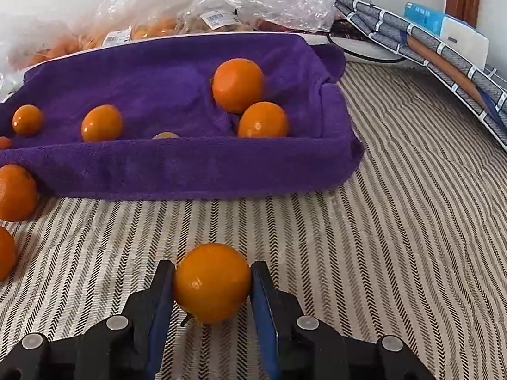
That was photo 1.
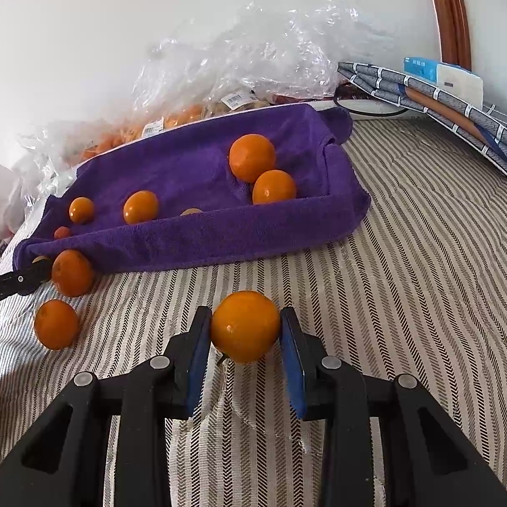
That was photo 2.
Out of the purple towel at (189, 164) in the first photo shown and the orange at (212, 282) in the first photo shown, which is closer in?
orange
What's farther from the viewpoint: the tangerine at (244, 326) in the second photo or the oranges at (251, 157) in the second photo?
oranges
